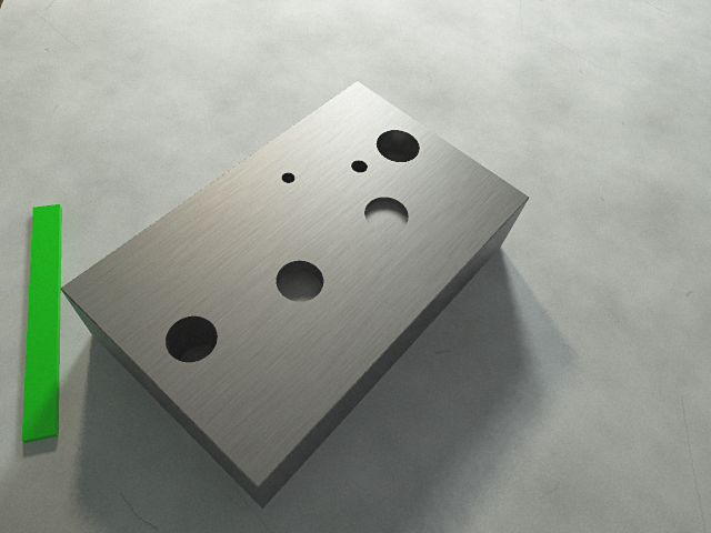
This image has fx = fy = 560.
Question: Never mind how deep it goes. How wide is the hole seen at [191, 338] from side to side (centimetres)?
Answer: 2.1

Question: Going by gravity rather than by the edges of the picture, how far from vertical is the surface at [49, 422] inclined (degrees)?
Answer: 88

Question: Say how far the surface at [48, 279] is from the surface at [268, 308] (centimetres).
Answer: 12.7

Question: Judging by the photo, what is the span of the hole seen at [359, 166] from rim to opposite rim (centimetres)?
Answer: 0.9

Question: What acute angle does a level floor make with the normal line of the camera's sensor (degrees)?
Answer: 58

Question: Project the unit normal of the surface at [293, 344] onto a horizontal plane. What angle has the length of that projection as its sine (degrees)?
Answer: 0

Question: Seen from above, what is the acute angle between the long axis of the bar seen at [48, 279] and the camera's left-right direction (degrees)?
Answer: 76

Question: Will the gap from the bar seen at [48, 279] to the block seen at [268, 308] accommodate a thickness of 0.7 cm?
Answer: yes

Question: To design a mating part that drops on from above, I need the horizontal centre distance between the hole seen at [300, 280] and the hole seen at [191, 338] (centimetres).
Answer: 5.3

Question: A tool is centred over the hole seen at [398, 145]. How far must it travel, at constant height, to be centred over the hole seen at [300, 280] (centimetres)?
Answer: 9.9

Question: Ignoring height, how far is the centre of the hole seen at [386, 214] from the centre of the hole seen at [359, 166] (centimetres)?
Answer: 3.3

